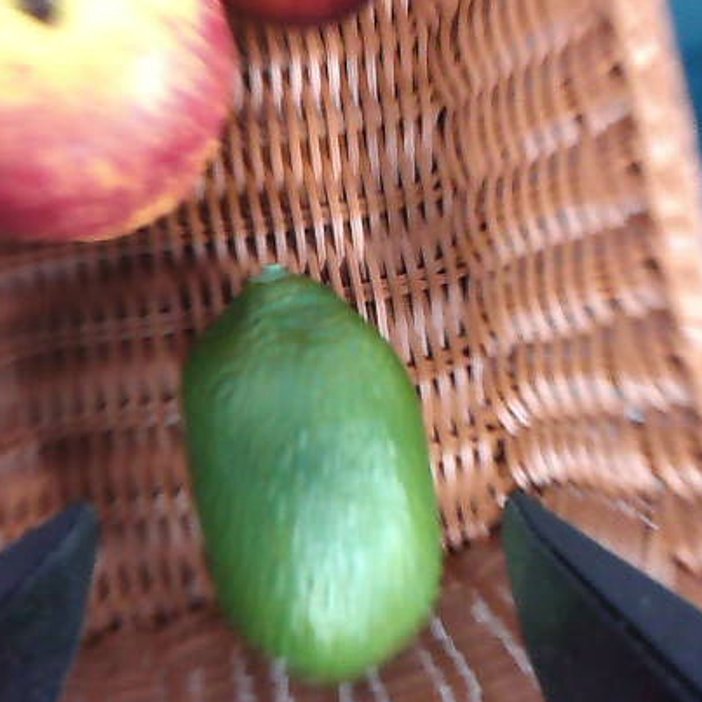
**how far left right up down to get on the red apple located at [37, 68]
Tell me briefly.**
1.8 inches left and 2.6 inches up.

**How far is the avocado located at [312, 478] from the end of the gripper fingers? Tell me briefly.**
Looks like 1.1 inches.

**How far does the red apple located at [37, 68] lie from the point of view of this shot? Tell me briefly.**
Roughly 5.4 inches from the viewpoint.

